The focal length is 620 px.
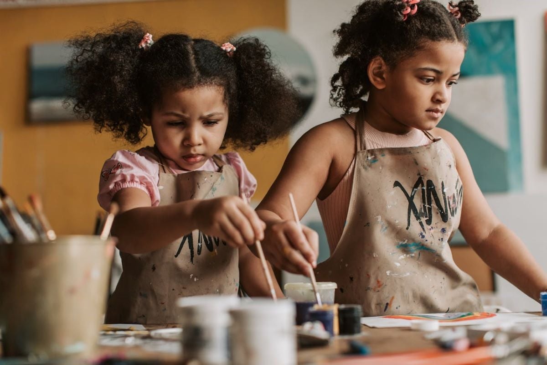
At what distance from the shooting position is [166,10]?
362cm

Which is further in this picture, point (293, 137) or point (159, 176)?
point (293, 137)

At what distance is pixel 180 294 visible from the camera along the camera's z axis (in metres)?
1.32

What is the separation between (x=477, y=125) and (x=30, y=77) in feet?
8.46

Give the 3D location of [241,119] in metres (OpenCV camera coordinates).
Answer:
(-0.08, -0.16, 1.55)

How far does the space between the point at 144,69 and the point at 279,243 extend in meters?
0.61

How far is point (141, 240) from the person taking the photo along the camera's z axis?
1.08m

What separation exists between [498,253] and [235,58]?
2.60 feet

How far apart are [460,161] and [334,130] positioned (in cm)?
35

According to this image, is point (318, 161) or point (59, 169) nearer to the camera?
point (318, 161)

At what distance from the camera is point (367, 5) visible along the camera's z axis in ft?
4.93

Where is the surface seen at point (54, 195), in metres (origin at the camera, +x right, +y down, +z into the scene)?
(-1.29, 0.08, 3.64)

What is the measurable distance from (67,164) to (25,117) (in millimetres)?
392

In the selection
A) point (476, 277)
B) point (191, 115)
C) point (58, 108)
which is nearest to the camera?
point (191, 115)

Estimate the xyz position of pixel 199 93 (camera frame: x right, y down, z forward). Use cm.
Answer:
(-16, -19, 133)

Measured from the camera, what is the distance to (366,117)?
4.83 ft

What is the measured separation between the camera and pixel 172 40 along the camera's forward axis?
1420 mm

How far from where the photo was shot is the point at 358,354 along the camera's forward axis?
0.73m

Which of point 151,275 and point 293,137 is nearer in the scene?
point 151,275

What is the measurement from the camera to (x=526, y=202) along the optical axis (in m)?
3.22

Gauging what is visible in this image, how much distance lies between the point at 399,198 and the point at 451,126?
2042 mm

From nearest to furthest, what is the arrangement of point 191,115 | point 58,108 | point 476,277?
point 191,115
point 476,277
point 58,108

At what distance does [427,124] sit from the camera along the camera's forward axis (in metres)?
1.37
